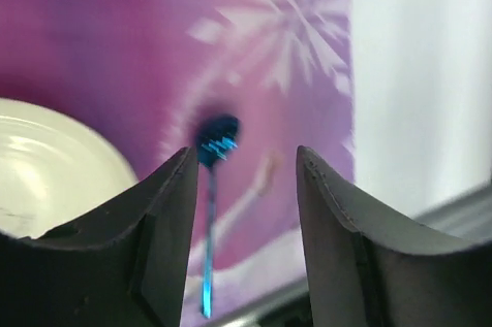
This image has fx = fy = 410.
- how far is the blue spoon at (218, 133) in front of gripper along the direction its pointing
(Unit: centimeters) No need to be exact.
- Around 11 centimeters forward.
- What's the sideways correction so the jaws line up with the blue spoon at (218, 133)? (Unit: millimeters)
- That's 21 millimeters left.
